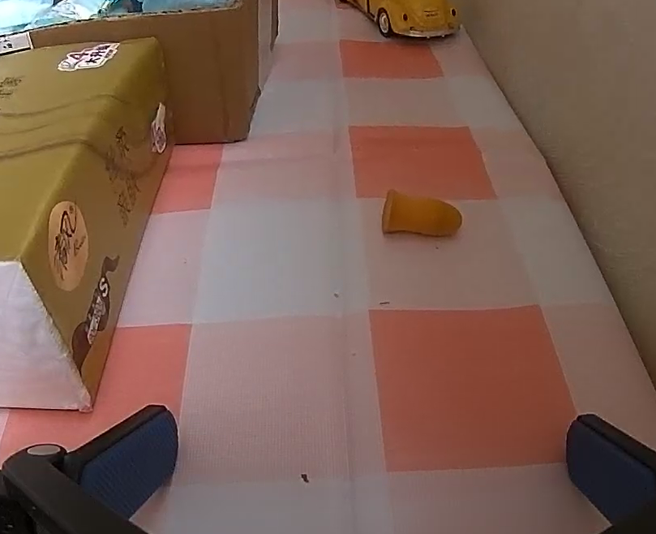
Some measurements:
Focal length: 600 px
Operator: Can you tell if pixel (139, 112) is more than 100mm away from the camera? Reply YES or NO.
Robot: YES
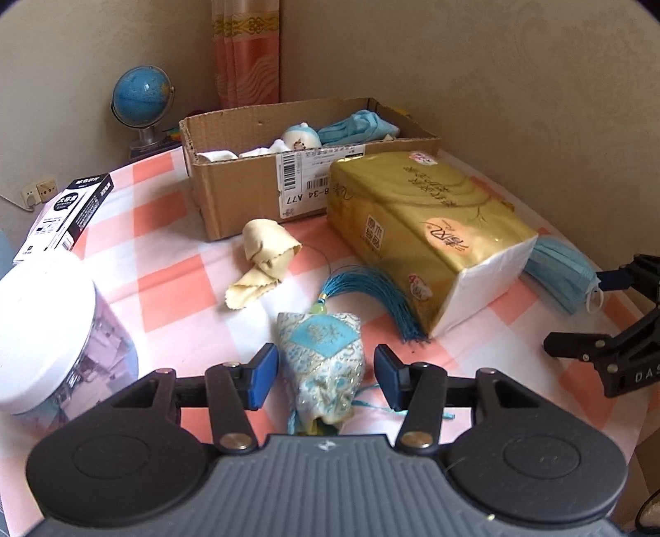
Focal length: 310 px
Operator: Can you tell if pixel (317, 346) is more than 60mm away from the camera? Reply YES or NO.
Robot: YES
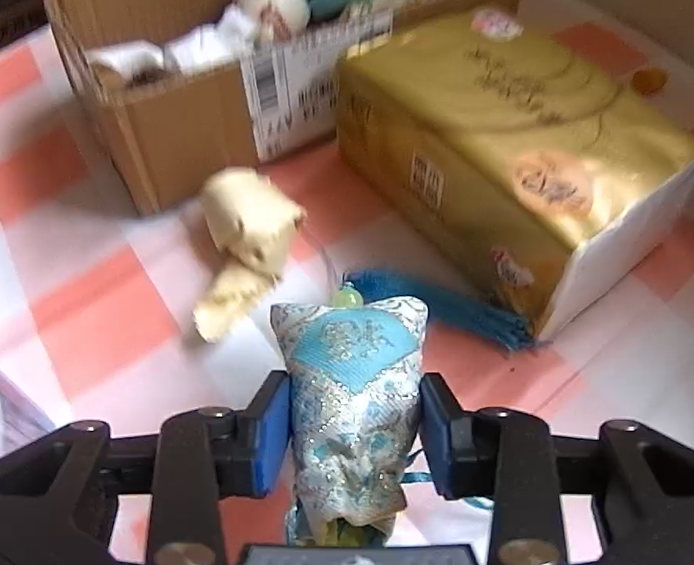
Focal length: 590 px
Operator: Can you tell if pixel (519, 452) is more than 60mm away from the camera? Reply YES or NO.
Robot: YES
